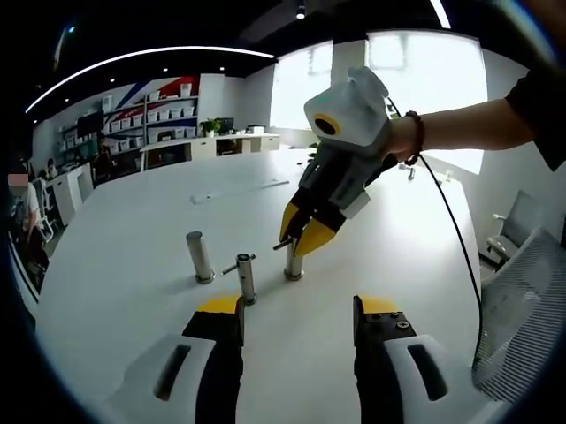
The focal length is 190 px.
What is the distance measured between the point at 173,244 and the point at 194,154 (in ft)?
8.621

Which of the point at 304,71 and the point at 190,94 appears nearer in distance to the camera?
the point at 304,71

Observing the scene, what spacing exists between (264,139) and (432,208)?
3.108 meters

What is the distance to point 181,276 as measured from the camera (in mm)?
203

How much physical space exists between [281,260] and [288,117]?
157.44 inches

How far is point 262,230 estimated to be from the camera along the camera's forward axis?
323 mm

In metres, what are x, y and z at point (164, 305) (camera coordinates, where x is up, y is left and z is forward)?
(-0.104, 0.151, 0.158)

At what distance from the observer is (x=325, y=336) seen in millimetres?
155

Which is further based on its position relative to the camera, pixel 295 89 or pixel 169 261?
pixel 295 89

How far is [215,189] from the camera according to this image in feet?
1.618

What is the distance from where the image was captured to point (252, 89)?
4.266 m

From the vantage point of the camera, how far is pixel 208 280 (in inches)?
8.01

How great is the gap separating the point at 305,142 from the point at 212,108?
303.4cm

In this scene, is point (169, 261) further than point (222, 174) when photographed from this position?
No

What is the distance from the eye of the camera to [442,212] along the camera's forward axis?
0.481 metres

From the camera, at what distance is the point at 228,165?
77.0cm

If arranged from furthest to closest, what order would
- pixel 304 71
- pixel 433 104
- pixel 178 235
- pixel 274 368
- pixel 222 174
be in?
pixel 304 71
pixel 433 104
pixel 222 174
pixel 178 235
pixel 274 368

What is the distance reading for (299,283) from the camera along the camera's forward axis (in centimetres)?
22.0

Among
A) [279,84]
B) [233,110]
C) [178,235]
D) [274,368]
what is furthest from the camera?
[233,110]

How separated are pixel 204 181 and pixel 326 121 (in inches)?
20.21

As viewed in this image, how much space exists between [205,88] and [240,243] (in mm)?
5520

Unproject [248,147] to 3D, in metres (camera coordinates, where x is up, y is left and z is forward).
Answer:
(1.293, 0.880, 3.349)

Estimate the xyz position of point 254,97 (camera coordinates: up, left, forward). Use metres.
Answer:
(3.203, 1.106, 4.278)
